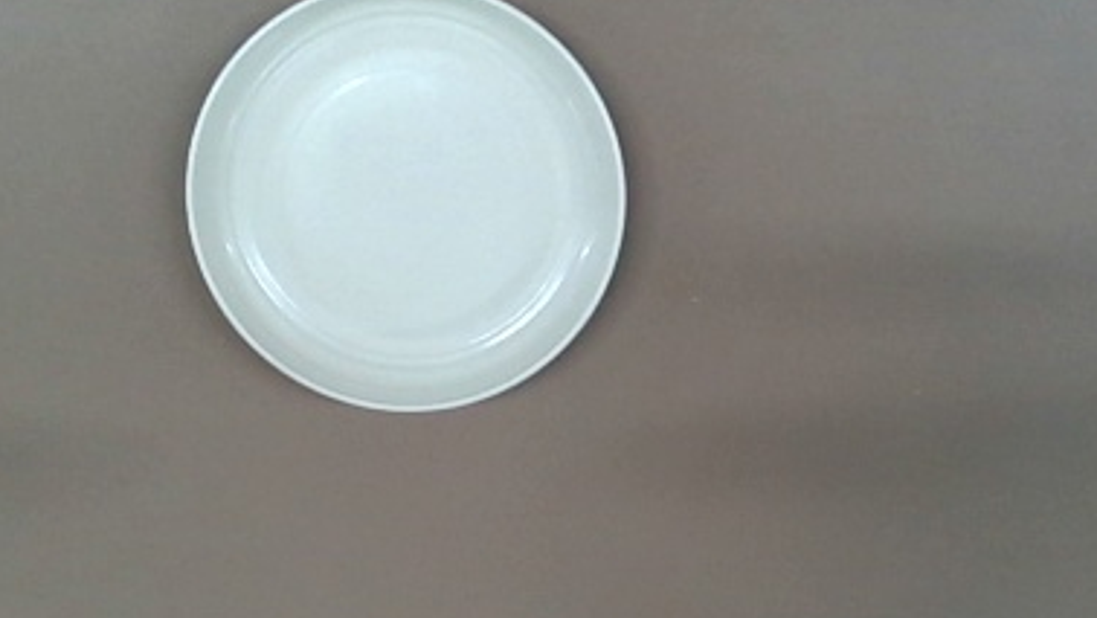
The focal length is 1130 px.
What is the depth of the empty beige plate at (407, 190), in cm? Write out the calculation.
Actual size: about 19.8 cm
Edge pixels: (187, 194), (625, 194)
Size in pixels = 625 - 187 = 438 px
Depth = focal length * actual size / size in pixels = 1130 * 19.8 / 438 = 51.1 cm
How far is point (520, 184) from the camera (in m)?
0.529
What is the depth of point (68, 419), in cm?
55.6
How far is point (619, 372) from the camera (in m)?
0.559
